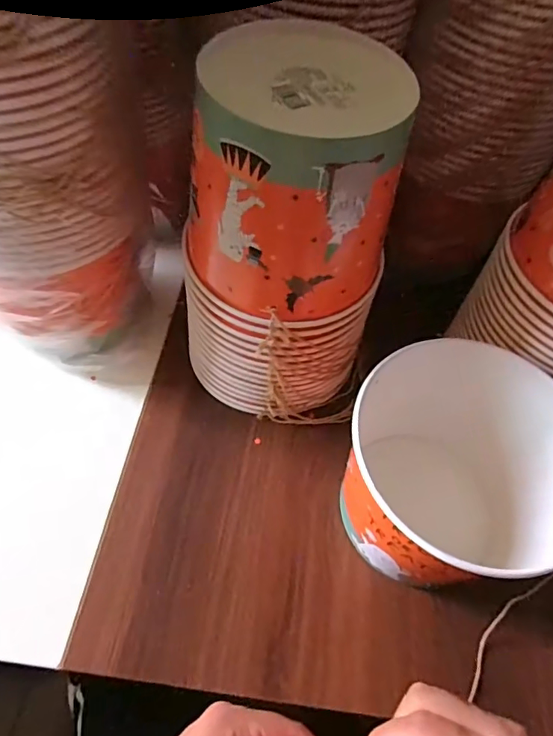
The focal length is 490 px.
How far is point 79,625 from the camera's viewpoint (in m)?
0.356

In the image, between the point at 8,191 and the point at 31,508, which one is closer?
the point at 8,191

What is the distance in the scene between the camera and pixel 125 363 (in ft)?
1.579

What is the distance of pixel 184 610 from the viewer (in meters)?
0.372

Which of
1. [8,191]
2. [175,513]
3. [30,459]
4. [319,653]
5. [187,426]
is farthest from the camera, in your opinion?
[30,459]

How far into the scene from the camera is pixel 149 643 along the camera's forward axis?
0.357 m

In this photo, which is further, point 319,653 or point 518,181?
point 518,181

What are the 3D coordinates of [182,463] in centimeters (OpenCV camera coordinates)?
(-8.3, 8.5, 43.5)

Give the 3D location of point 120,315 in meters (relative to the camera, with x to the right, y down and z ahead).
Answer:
(-0.147, -0.050, 0.461)

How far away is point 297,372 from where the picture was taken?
1.318 ft

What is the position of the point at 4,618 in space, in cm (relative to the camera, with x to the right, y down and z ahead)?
(-32.2, 29.6, 57.9)

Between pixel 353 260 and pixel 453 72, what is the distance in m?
0.203

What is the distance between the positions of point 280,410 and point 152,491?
5.19 inches

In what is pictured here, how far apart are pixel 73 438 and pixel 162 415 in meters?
0.270

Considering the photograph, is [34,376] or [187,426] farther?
[34,376]

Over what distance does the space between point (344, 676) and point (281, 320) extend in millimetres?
260

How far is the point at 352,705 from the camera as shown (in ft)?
1.119

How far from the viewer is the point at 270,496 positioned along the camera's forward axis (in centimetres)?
42.7

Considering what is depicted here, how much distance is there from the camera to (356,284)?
353 millimetres

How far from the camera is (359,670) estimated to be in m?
0.355

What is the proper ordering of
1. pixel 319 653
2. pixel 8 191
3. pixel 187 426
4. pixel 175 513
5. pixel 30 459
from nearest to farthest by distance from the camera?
pixel 8 191 → pixel 319 653 → pixel 175 513 → pixel 187 426 → pixel 30 459

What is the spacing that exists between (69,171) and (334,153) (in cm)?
17.5

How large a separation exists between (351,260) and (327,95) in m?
0.100
